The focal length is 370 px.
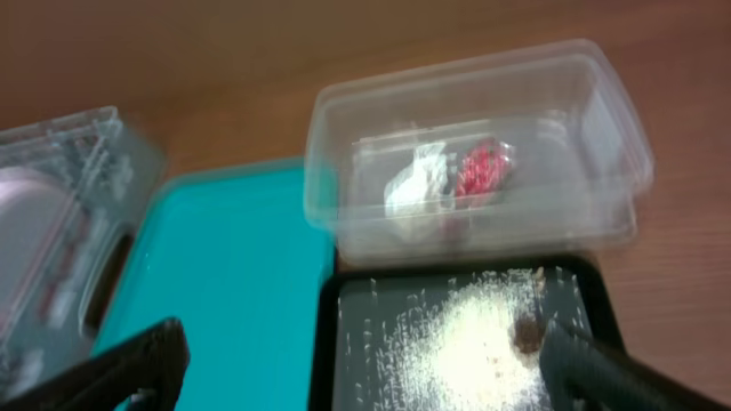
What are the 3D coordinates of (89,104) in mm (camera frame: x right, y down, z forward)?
(-555, -203, 746)

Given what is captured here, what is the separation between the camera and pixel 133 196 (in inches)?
22.56

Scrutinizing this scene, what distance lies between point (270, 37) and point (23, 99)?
1.773 feet

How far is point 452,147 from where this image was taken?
489 millimetres

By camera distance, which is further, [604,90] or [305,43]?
[305,43]

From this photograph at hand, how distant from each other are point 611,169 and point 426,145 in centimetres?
21.6

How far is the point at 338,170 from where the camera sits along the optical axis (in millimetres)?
506

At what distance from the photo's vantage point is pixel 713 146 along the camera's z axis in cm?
40.2

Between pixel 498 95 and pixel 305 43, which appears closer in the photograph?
pixel 498 95

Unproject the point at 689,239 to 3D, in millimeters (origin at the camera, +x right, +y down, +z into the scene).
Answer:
(320, 34, 359)

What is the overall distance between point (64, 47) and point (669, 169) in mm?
915

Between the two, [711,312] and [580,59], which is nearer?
[711,312]

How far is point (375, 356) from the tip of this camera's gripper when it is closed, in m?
0.307

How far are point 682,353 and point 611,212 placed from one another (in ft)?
0.462

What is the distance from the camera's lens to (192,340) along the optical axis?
1.446ft

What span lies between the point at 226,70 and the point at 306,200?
1.418ft

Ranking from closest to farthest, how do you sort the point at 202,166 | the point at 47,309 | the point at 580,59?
the point at 580,59 < the point at 47,309 < the point at 202,166

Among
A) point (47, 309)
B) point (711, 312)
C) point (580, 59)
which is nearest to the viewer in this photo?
point (711, 312)

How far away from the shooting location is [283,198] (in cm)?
52.6

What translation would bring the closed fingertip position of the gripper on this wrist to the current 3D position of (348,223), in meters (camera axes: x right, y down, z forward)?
(-0.014, -0.015, 0.298)

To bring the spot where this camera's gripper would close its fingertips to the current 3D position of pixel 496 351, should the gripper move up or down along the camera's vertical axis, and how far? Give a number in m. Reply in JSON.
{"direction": "down", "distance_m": 0.105}

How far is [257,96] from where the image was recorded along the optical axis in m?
0.678

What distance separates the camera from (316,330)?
1.293 feet

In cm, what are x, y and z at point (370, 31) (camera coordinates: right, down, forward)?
(1.4, -28.7, 61.4)

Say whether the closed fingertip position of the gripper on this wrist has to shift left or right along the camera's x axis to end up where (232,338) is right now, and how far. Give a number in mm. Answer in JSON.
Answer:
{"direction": "left", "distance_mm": 151}

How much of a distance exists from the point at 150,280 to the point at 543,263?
19.60 inches

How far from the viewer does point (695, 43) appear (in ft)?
1.588
